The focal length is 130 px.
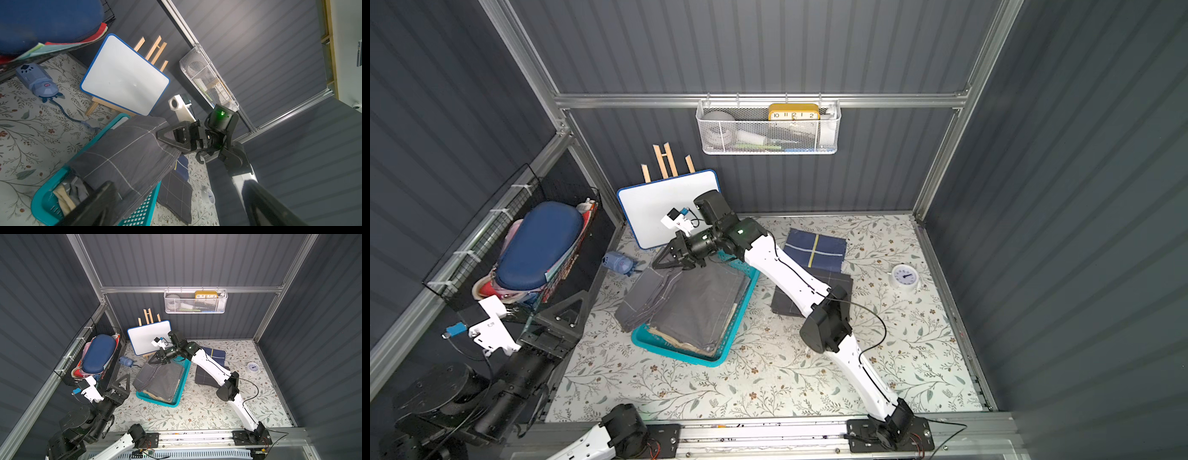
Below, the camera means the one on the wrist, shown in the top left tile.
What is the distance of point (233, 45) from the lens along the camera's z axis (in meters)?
0.65

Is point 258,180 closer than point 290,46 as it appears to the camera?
No

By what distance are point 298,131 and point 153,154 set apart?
39.62 inches

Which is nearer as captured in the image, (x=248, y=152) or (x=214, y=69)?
(x=214, y=69)

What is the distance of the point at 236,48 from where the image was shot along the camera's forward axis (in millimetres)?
663

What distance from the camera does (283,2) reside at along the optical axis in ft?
1.86

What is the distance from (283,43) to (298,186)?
2.313 feet

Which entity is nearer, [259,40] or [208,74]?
[208,74]

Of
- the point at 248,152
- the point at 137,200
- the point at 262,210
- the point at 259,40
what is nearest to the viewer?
the point at 262,210

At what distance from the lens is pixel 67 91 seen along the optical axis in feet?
1.62

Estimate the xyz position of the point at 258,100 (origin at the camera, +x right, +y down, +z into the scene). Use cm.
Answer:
(49.8, -7.3, 87.0)

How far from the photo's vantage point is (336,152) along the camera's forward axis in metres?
0.70

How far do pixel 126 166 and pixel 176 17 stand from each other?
1.876 ft

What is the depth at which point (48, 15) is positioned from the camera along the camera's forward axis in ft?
0.47

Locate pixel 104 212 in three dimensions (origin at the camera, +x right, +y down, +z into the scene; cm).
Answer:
(-4.8, 5.8, 8.3)

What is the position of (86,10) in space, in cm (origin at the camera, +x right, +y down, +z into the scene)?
(-14.1, -14.3, 19.4)

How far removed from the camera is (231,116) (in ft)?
1.15

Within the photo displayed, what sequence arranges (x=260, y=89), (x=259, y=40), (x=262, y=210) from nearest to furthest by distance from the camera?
1. (x=262, y=210)
2. (x=259, y=40)
3. (x=260, y=89)

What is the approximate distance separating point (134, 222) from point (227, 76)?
0.73m

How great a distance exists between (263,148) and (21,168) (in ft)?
3.77

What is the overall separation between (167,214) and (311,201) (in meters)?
0.70

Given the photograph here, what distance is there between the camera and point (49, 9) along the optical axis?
0.14 metres

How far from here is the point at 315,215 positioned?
63.5cm
